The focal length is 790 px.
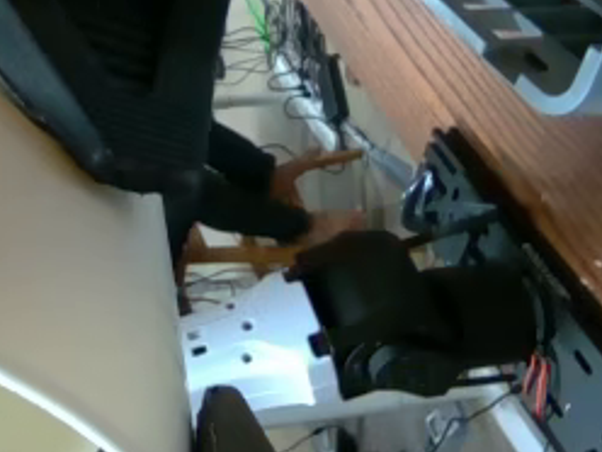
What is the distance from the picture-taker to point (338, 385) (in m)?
0.452

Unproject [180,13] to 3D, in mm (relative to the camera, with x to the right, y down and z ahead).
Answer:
(-17, -30, 108)

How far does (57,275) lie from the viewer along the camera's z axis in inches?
2.79

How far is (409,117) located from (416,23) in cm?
7.7

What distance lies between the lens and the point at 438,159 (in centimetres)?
58.8

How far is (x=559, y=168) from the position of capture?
507mm

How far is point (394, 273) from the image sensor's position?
0.447 m

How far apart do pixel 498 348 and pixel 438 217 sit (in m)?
0.127

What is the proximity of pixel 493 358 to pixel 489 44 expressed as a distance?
19.3cm

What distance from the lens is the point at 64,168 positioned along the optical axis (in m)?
0.085

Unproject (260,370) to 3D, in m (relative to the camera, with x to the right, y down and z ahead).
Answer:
(-0.023, 0.077, 0.435)

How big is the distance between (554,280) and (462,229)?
0.074 metres

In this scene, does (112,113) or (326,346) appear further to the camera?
(326,346)

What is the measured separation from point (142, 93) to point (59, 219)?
1.9 centimetres

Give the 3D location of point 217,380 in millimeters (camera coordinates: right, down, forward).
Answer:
(-46, 82, 434)

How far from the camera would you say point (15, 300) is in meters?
0.065

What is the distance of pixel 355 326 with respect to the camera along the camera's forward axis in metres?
0.431

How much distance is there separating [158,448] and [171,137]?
0.110ft

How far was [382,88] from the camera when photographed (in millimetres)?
690

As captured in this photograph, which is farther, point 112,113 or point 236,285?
point 236,285
